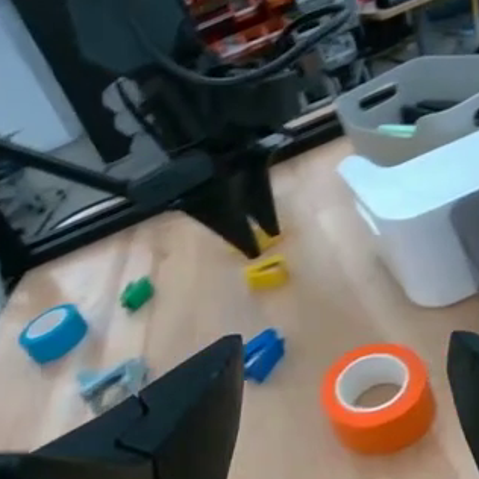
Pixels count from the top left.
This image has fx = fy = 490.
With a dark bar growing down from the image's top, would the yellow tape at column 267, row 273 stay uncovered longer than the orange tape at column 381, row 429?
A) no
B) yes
A) no
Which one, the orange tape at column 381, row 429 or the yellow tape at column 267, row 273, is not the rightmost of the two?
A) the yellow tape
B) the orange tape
A) the yellow tape
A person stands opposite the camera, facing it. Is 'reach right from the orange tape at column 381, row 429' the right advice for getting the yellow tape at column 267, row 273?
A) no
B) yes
B) yes
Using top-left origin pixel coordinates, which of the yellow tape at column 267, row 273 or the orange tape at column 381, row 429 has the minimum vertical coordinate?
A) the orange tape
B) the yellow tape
B) the yellow tape
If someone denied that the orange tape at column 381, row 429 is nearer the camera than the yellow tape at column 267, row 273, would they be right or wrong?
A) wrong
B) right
A) wrong
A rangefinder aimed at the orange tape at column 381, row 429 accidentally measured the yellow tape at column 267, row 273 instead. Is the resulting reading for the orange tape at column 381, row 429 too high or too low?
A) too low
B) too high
B) too high
